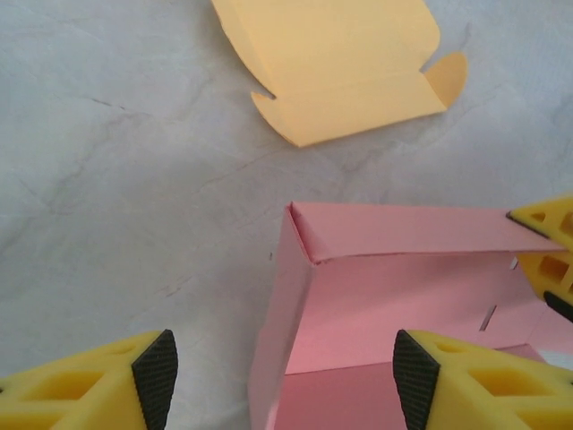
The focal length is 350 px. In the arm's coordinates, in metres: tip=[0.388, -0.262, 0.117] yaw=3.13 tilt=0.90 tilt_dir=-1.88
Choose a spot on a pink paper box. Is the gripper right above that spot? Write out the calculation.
Pink paper box: pixel (385, 296)
Spot straight below the gripper: (219, 354)
Error right in the picture ≈ 0.077 m
Error up in the picture ≈ 0.027 m
Picture right, in the arm's axes = (cos(yaw), sin(yaw)) = (cos(3.13), sin(3.13)) = (-1.000, 0.012)
Picture up, in the arm's axes = (-sin(yaw), cos(yaw)) = (-0.012, -1.000)
Move = error right × picture right + error up × picture up = 0.077 × (-1.000, 0.012) + 0.027 × (-0.012, -1.000) = (-0.077, -0.026) m
New position = tip + move = (0.388, -0.262) + (-0.077, -0.026) = (0.311, -0.288) m
Distance to move = √((-0.077)² + (-0.026)²) = 0.081 m
Lined up (within 0.02 m)? 0.081 ≥ 0.02, so no
